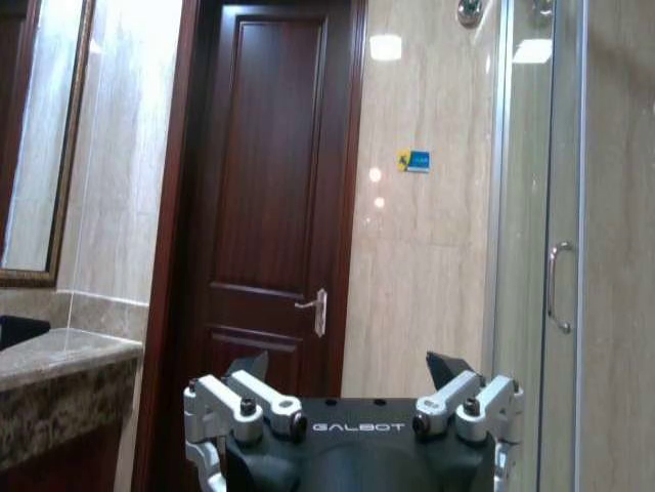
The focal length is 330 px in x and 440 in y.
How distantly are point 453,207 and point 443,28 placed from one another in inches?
22.06

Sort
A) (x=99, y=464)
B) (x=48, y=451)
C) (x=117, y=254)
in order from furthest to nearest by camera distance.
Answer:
(x=117, y=254) > (x=99, y=464) > (x=48, y=451)

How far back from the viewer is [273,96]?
59.70 inches

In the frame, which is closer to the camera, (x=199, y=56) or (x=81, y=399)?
(x=81, y=399)

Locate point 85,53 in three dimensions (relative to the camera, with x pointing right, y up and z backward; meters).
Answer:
(-1.075, 0.642, -1.441)

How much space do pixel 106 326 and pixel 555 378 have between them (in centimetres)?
160.3

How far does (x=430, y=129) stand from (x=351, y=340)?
0.69 meters

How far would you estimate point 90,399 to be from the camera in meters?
1.13

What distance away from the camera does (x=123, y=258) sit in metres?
1.43

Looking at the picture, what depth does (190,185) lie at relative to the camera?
1.49m

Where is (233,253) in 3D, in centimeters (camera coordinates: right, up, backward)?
(-43.0, -1.1, -146.7)

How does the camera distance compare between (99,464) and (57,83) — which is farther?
(57,83)

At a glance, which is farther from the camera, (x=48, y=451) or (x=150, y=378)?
(x=150, y=378)

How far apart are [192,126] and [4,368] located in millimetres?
923

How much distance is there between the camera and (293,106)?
1.50 metres

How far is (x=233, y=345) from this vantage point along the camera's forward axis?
142.5 centimetres

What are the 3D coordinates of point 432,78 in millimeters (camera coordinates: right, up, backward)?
(407, 518, -1334)

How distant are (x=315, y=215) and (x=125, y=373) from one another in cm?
89.2

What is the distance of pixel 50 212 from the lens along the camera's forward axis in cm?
141.4

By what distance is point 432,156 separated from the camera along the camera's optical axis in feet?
4.29

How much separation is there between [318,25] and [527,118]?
3.051 feet

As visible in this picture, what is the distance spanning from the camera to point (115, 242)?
1.44m

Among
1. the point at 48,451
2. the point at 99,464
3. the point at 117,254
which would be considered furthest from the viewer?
the point at 117,254
